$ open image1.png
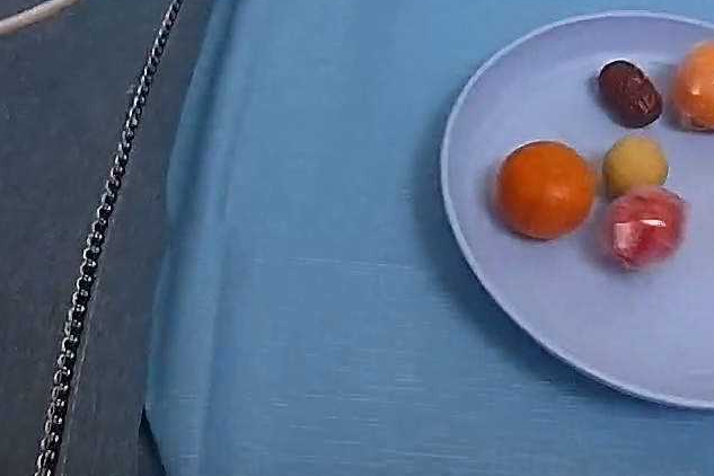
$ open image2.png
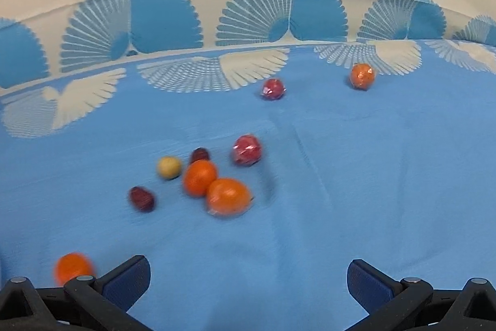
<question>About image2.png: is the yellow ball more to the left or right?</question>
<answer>left</answer>
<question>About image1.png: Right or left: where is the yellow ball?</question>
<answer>right</answer>
